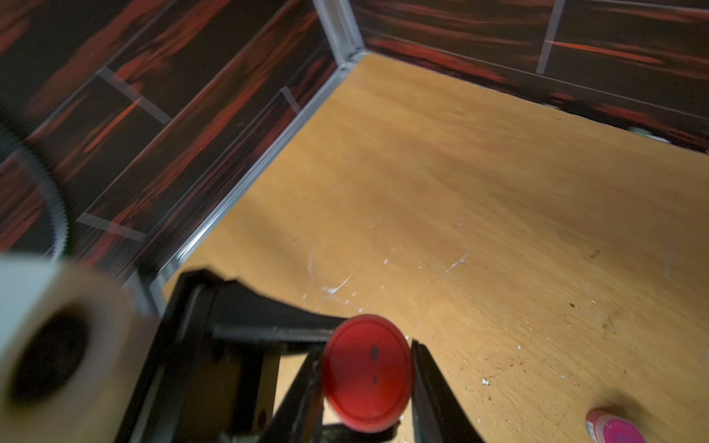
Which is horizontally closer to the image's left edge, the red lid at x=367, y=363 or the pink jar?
the red lid
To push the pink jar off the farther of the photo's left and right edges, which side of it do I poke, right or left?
right
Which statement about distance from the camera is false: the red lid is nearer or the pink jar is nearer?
the pink jar is nearer
